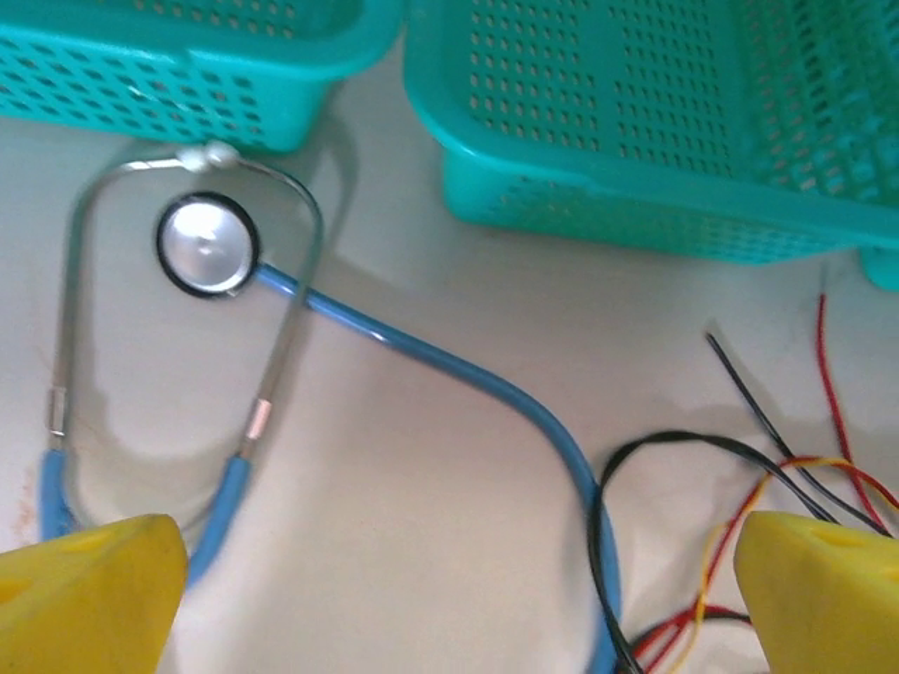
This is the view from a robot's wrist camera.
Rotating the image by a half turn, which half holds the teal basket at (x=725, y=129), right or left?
left

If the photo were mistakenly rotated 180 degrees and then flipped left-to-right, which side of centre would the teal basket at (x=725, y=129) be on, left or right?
right

